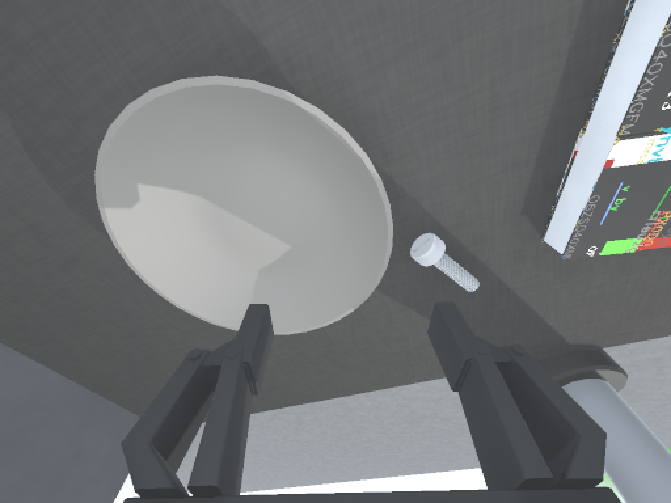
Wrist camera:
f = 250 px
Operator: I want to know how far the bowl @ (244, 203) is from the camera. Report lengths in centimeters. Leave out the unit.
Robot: 17.0
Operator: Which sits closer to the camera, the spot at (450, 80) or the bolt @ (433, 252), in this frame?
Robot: spot at (450, 80)
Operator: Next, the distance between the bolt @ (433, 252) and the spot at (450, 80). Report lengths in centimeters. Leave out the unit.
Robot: 9.9
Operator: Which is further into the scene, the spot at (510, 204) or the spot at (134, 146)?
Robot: spot at (510, 204)
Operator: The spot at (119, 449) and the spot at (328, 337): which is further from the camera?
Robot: spot at (119, 449)
